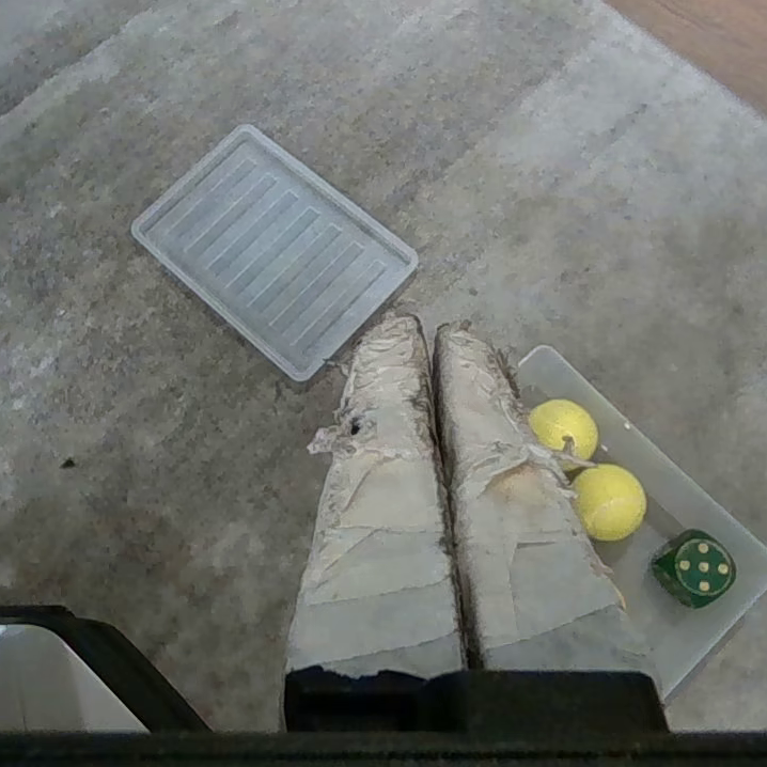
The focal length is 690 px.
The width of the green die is 5.8 cm.
